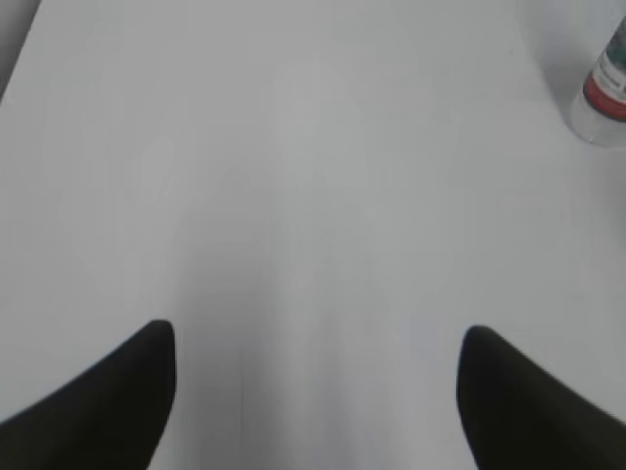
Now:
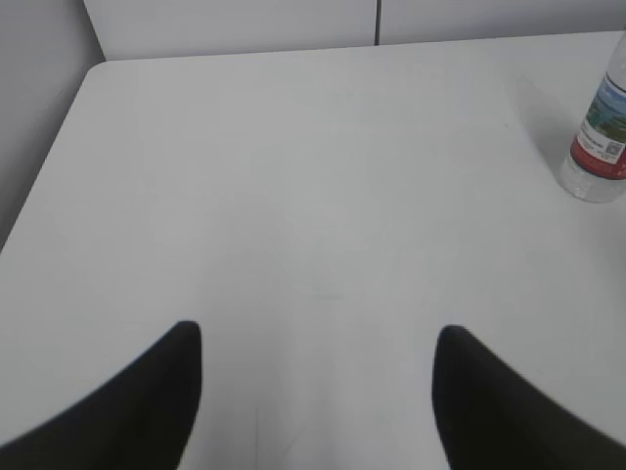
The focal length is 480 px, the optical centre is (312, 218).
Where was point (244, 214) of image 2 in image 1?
[226, 151]
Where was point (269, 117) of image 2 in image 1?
[255, 40]
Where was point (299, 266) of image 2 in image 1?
[284, 210]
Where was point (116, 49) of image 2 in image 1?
out of view
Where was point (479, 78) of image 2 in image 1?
[490, 0]
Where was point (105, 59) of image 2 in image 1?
out of view
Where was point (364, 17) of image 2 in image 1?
out of view
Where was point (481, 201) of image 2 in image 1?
[482, 141]
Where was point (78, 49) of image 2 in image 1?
out of view
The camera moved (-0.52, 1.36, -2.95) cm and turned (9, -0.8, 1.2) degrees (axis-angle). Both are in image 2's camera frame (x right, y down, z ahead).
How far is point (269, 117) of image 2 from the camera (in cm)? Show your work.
Same point in image 1: (255, 40)
Lens distortion: small
With the camera's turn undone = (255, 40) rotated by (-9, 0.8, -1.2) degrees = (261, 123)
Disparity in x = 261 − 269 = -8 px, too small to triangulate
Depth ≈ 57.8 cm
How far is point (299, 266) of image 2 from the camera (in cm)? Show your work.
Same point in image 1: (284, 210)
Lens distortion: small
With the camera's turn undone = (284, 210) rotated by (-9, 0.8, -1.2) degrees = (291, 286)
Disparity in y = 286 − 266 = 20 px
Pixels from centre = 286 − 218 = 68 px
Depth = (focal length × move down − pixels from centre × move ahead) ÷ disparity = (480 × 1.36 − 68 × (-2.95)) ÷ 20 = (652.8 − (-200.6)) ÷ 20 = 853.4 ÷ 20 = 42.7 cm
